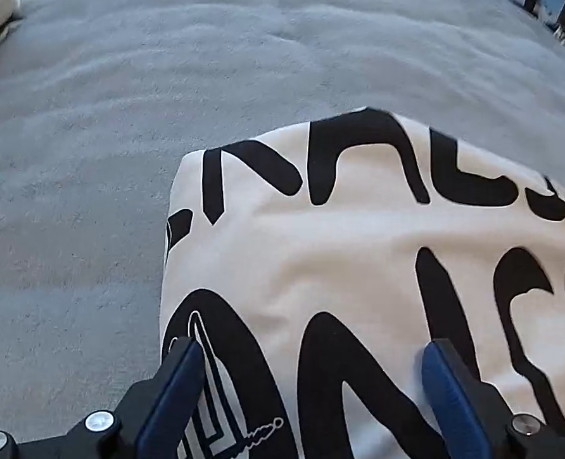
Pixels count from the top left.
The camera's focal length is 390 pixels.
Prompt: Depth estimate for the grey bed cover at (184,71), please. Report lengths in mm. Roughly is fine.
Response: 288

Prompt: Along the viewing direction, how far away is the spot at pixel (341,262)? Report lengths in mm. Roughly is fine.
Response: 117

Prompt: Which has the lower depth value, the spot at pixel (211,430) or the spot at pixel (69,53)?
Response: spot at pixel (211,430)

